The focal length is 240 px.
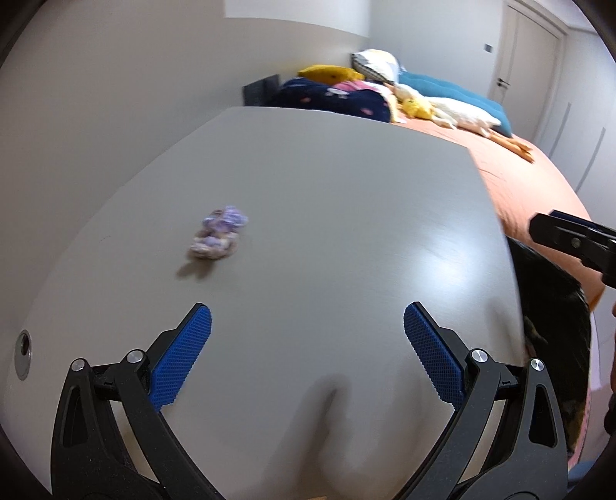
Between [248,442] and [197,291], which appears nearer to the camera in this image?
[248,442]

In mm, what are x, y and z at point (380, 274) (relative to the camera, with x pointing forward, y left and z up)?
(172, -52, -22)

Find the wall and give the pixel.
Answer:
[96, 115]

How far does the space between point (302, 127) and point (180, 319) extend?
321 millimetres

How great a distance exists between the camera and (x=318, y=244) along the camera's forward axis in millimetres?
191

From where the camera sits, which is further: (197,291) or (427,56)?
(427,56)

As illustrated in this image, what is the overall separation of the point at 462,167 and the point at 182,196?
38.1 cm

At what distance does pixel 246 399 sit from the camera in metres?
0.113

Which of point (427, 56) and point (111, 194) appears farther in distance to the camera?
point (427, 56)

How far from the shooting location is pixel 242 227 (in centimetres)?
20.2

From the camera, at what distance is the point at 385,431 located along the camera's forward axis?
0.328ft

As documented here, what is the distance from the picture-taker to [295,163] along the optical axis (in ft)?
0.890

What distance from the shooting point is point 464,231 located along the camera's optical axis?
0.668 ft

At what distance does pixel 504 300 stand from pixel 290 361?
0.608ft

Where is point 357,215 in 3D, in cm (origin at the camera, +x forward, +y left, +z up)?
(21.3, -4.3, 2.7)

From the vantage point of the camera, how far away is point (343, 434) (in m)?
0.101

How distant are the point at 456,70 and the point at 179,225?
121.61 inches

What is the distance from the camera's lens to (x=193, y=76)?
299 millimetres

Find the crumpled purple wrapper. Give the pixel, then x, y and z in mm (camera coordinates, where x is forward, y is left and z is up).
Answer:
(218, 237), at (170, 69, 6)
